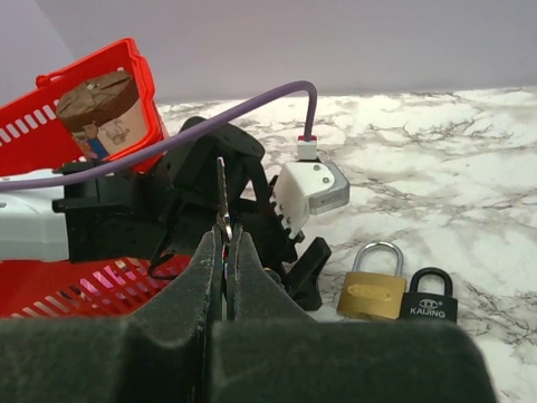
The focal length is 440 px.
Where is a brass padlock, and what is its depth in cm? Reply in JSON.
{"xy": [371, 295], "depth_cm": 46.9}
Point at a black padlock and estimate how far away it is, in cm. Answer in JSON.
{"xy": [418, 304], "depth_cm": 43.5}
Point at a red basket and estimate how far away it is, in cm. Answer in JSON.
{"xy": [1, 144], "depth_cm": 66.5}
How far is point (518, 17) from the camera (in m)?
0.576
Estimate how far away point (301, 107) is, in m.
0.792
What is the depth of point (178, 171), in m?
0.352
